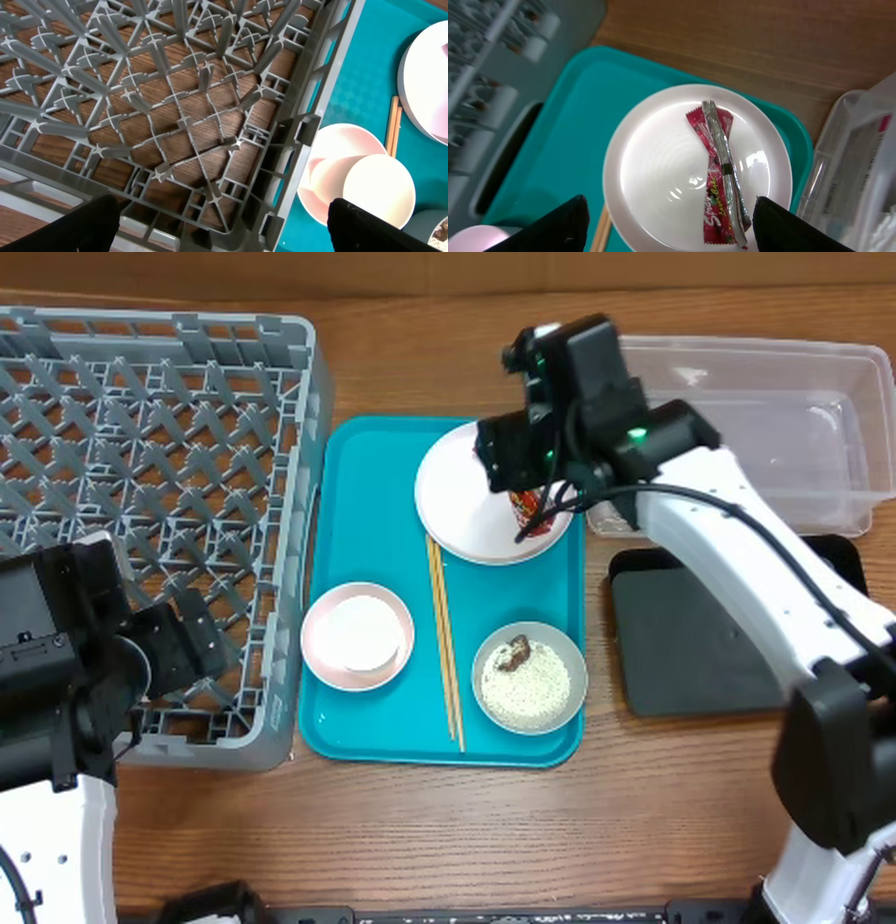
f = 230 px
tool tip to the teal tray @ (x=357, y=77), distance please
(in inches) 12.3
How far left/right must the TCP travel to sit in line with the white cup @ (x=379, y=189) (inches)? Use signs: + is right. +5.9
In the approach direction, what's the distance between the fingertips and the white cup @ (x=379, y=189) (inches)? 3.9
